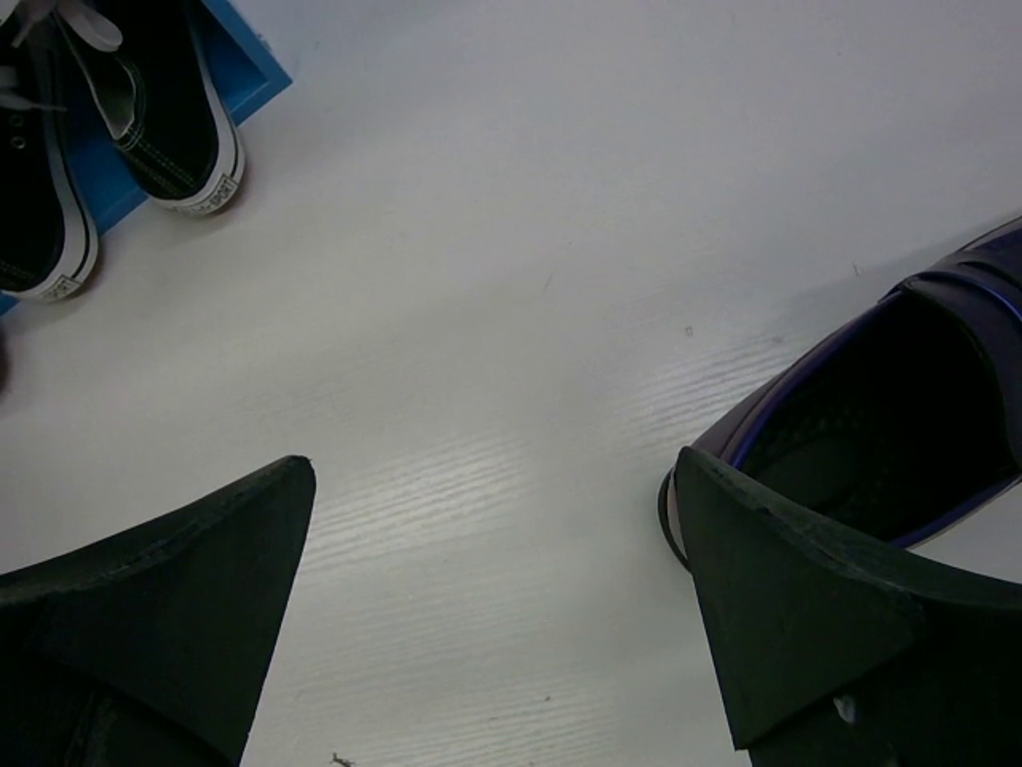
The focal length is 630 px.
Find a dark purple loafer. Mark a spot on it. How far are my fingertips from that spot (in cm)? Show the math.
Where the fingertips would meet: at (491, 470), depth ≈ 14.9 cm
Dark purple loafer: at (888, 432), depth ≈ 28.2 cm
Forward = object depth - fingertip depth = 28.2 - 14.9 = 13.3 cm
Right of the fingertips ≈ 17.4 cm
Down from the fingertips ≈ 0.1 cm
Total distance = √(forward² + right² + down²) = √(13.3² + 17.4² + 0.1²) = 21.9 cm
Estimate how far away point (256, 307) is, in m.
0.391
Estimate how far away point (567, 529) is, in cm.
32.9
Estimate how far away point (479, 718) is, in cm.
31.8
